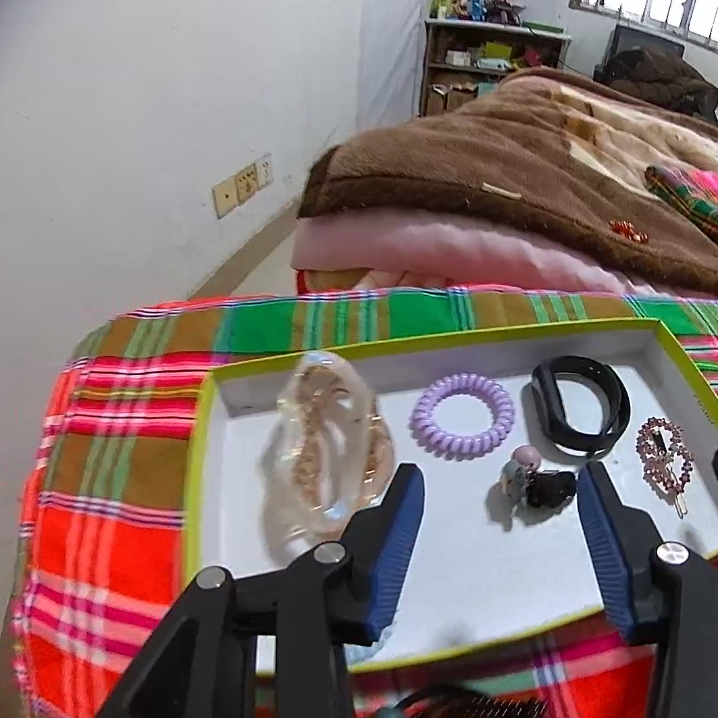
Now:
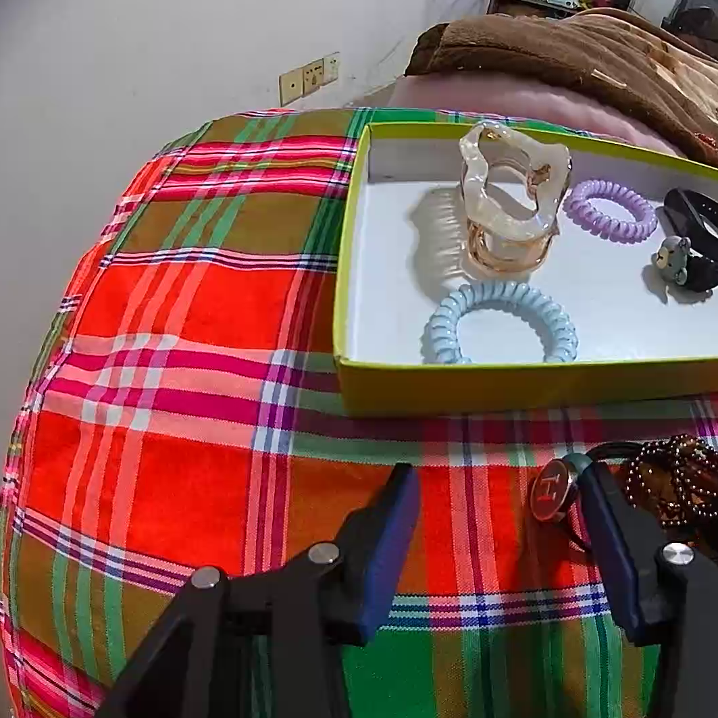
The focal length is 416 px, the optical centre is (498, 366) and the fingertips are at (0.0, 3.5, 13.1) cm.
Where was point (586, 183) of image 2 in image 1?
[438, 383]
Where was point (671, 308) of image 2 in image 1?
[513, 537]
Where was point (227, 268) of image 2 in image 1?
[129, 524]
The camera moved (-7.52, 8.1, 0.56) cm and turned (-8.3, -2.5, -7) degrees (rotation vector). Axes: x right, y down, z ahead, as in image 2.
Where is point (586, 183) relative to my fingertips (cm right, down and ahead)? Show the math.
Same point in image 1: (438, 383)
Lens distortion: too large to triangulate
Depth ≈ 22.2 cm
Right of the camera ≈ 5.1 cm
Down from the camera ≈ -10.7 cm
Offset = (right, down, depth) - fingertips = (5.1, -10.7, 22.2) - (0.0, 3.5, 13.1) = (5.1, -14.2, 9.1) cm
If I closed now, would that point be between the fingertips? no
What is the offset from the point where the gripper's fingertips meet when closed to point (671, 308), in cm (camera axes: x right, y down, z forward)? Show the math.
Same point in image 1: (513, 537)
Lens distortion: too large to triangulate
Depth ≈ 18.9 cm
Right of the camera ≈ 8.4 cm
Down from the camera ≈ -2.8 cm
Offset = (right, down, depth) - fingertips = (8.4, -2.8, 18.9) - (0.0, 3.5, 13.1) = (8.4, -6.3, 5.8) cm
If I closed now, would that point be between the fingertips? no
